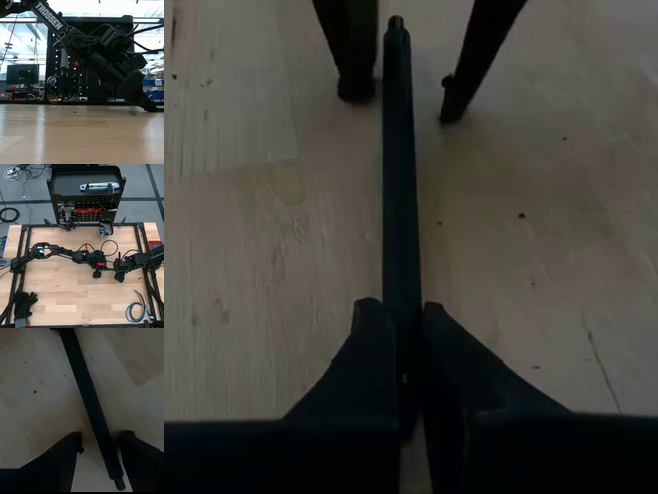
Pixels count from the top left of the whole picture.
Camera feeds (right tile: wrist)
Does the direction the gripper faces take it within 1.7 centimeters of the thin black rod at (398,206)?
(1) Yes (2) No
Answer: (2) No
